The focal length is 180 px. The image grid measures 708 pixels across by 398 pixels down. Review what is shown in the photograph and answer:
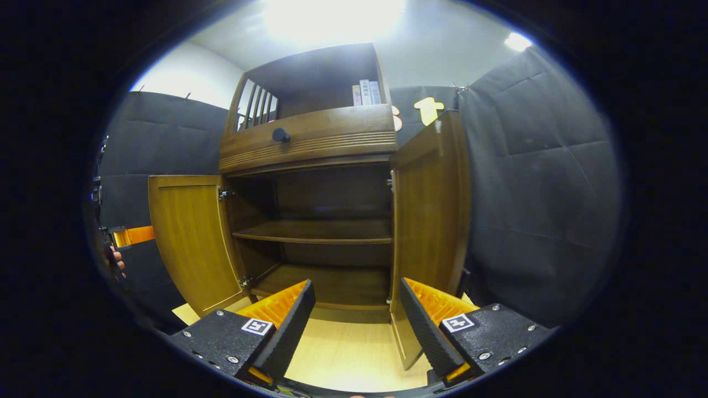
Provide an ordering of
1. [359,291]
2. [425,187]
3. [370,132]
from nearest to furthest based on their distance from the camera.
[425,187] < [370,132] < [359,291]

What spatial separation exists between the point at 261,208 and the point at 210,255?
354 millimetres

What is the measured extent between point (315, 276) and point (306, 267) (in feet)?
0.346

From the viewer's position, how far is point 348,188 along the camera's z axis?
793mm

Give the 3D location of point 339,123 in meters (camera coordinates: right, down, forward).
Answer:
(-0.043, -0.244, 0.430)

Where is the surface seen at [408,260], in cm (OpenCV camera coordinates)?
(10.4, 12.6, 32.0)

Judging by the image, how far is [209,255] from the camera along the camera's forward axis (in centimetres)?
40.3

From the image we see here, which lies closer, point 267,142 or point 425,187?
point 425,187

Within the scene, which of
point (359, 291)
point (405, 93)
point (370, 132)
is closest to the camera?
point (370, 132)

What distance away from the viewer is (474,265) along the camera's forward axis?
796mm

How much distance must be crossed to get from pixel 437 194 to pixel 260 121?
0.903 metres

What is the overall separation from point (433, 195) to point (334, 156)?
1.001ft

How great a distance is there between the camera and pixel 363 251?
2.725 ft

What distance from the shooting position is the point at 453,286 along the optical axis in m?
0.154

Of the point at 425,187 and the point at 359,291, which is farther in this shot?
the point at 359,291

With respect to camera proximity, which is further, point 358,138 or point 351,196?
point 351,196

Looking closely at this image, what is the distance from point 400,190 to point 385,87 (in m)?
0.388

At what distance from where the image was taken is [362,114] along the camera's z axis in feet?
1.385

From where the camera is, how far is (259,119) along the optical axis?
71.2cm

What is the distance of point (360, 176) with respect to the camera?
77.6cm

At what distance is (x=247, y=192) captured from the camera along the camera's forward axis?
624 mm

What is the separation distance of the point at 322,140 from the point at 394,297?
0.520m

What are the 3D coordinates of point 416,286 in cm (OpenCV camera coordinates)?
(4.9, 7.6, 12.3)
